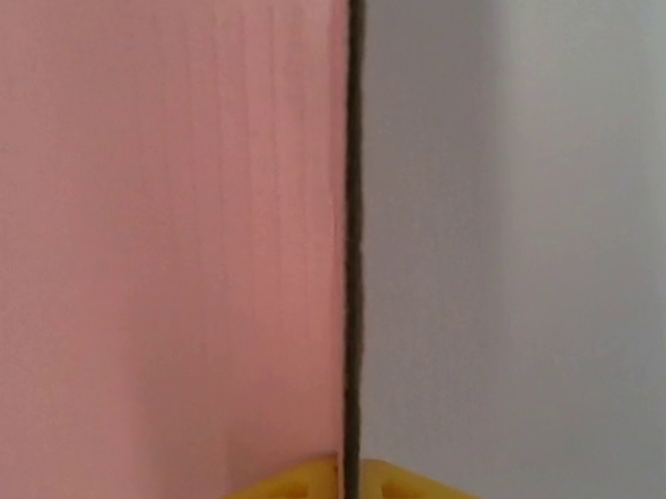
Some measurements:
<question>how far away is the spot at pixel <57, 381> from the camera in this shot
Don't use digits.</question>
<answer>four inches</answer>
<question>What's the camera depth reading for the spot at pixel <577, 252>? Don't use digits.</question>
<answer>seven inches</answer>
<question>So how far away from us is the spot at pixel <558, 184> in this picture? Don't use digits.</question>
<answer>seven inches</answer>
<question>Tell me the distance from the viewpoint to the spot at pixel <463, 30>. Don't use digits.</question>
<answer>six inches</answer>
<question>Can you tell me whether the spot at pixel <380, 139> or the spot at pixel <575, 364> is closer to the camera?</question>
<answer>the spot at pixel <380, 139></answer>
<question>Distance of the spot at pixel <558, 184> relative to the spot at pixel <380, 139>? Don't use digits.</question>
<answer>two inches</answer>
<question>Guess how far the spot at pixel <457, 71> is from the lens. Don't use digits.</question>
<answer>six inches</answer>
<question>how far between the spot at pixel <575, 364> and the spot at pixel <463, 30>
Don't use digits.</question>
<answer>four inches</answer>
